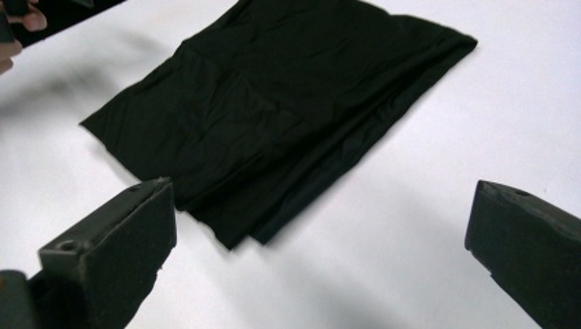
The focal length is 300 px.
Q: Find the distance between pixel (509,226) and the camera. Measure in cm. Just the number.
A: 7.1
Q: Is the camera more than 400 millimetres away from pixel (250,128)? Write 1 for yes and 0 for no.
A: 0
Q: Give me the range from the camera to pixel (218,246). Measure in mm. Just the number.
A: 172
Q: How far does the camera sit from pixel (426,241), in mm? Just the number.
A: 150
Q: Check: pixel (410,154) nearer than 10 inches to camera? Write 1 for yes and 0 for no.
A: 1
